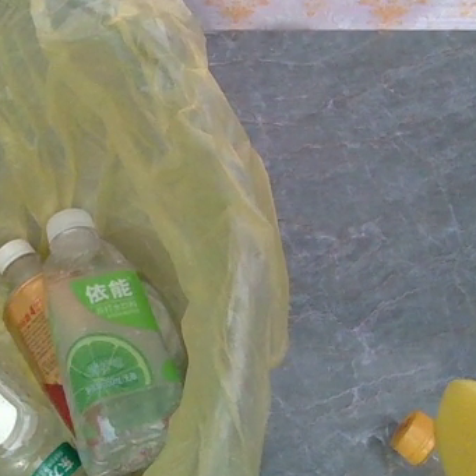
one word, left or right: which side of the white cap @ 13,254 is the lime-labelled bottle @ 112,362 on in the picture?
right

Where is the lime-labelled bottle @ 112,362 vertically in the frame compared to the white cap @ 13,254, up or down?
down

